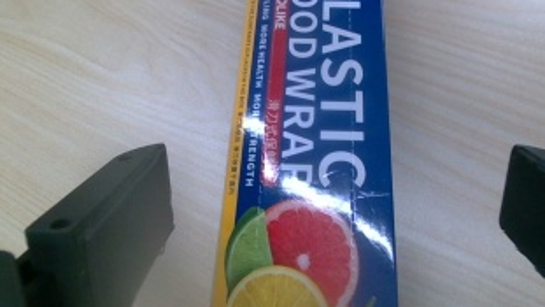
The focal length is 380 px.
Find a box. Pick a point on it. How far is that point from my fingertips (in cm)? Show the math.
Where the fingertips would meet: at (331, 158), depth ≈ 11.2 cm
Box: at (305, 285), depth ≈ 10.2 cm
Forward = object depth - fingertip depth = 10.2 - 11.2 = -1.0 cm
Right of the fingertips ≈ -0.8 cm
Down from the fingertips ≈ 3.3 cm
Total distance = √(forward² + right² + down²) = √((-1.0)² + (-0.8)² + 3.3²) = 3.5 cm
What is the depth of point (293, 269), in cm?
10.4
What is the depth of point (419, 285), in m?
0.151
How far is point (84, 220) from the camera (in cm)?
6.2
